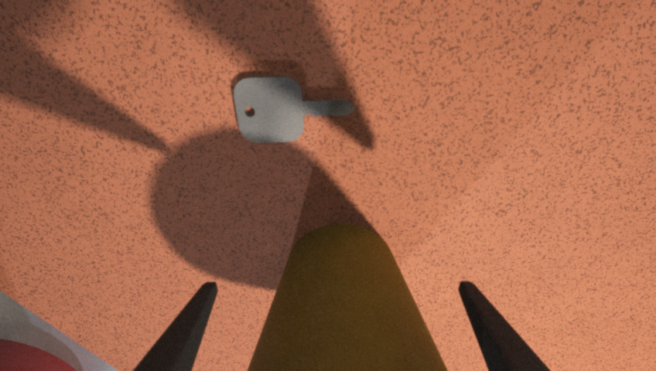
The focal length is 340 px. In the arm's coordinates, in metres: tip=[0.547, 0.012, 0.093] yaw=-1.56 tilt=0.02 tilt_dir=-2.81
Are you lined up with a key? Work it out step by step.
Key: pixel (279, 108)
Where the gripper would land: (334, 194)
Gap right in the image ≈ -0.021 m
Gap up in the image ≈ 0.040 m
Image right, in the arm's axes = (cos(yaw), sin(yaw)) = (cos(-1.56), sin(-1.56)) = (0.011, -1.000)
Image up, in the arm's axes = (-sin(yaw), cos(yaw)) = (1.000, 0.011)
Move = gap right × image right + gap up × image up = -0.021 × (0.011, -1.000) + 0.040 × (1.000, 0.011) = (0.040, 0.021) m
Target = tip + move = (0.547, 0.012) + (0.040, 0.021) = (0.587, 0.033) m
Length of the move = √(0.040² + 0.021²) = 0.045 m
Lined up (within 0.02 m)? 0.045 ≥ 0.02, so no
